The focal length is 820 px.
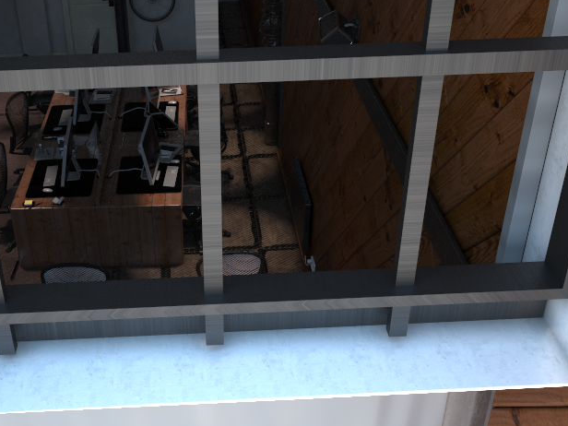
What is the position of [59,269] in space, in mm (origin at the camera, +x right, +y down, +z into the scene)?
(-1895, 477, 6766)

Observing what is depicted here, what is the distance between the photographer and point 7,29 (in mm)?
13319

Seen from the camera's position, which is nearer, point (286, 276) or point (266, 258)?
point (286, 276)

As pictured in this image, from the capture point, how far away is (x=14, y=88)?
85.0 inches

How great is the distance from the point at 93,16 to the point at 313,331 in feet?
38.1

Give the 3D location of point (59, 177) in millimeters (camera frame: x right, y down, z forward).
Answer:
(-2421, -386, 8676)

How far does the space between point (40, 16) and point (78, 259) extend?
244 inches

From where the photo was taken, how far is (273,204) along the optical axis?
32.0 feet

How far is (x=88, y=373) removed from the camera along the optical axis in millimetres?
2637

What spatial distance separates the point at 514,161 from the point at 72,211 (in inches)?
229

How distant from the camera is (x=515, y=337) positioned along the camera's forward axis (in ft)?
9.44

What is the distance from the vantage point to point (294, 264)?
872 centimetres

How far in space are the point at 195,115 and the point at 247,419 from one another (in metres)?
8.81

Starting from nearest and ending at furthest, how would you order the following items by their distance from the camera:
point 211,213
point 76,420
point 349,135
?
point 211,213, point 76,420, point 349,135

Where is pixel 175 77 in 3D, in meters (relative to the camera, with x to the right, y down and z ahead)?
(-0.29, -0.36, 2.20)

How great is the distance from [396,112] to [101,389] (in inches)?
115

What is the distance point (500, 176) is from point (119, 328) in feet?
5.37

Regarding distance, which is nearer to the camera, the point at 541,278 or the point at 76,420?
the point at 541,278

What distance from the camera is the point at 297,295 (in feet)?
8.65

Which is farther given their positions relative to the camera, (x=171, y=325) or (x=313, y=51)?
(x=171, y=325)

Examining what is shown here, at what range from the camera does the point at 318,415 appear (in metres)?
3.45

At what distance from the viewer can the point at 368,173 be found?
573cm

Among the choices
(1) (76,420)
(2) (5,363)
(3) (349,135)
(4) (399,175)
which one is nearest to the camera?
(2) (5,363)
